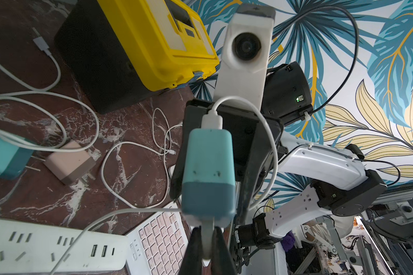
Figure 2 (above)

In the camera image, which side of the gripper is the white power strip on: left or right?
Left

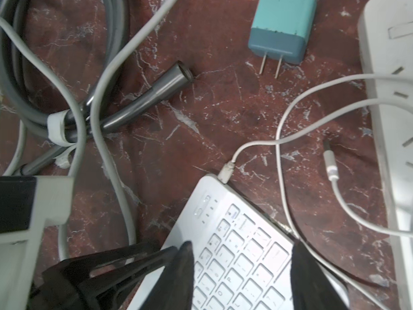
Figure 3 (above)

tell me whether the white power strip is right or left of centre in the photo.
Right

